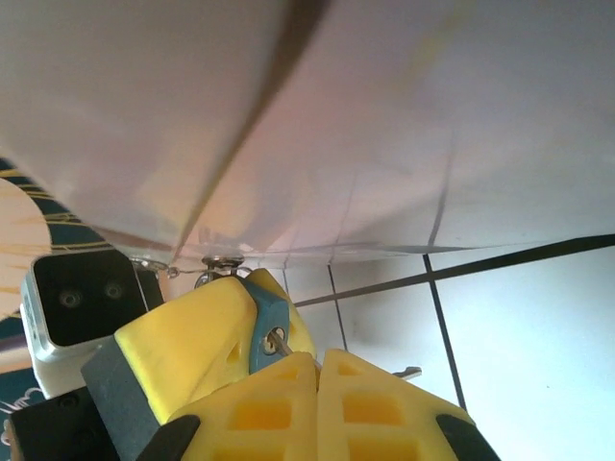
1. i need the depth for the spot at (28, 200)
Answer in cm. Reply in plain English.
Its depth is about 63.2 cm.
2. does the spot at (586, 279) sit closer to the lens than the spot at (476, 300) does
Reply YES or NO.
YES
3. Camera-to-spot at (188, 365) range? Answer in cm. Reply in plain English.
I'd say 9.5 cm.
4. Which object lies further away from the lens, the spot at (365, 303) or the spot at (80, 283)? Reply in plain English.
The spot at (365, 303) is farther.
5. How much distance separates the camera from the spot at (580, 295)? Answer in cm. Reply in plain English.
Depth: 10.3 cm.
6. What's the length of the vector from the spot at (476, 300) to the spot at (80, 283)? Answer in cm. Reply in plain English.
~16.3 cm
